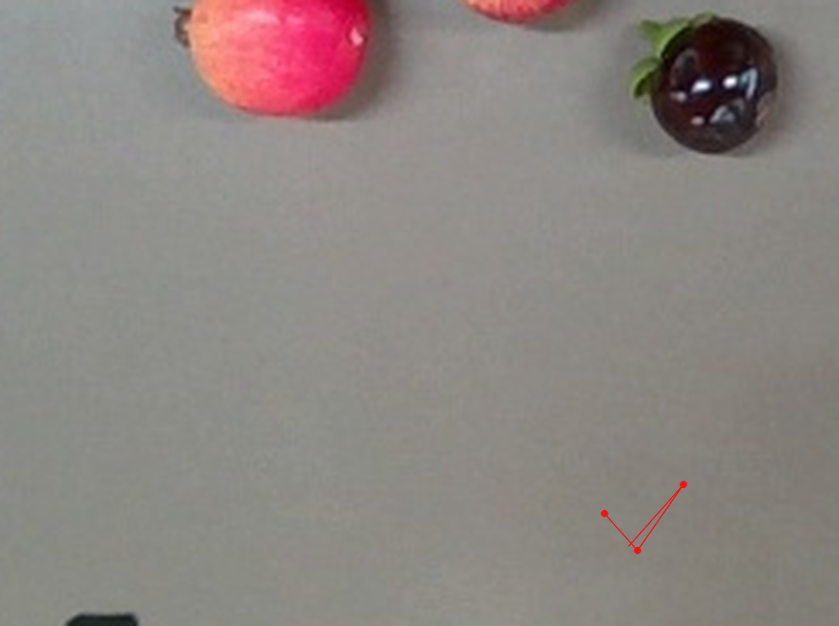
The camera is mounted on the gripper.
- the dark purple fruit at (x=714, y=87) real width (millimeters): 52
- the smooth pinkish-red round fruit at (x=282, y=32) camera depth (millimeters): 575
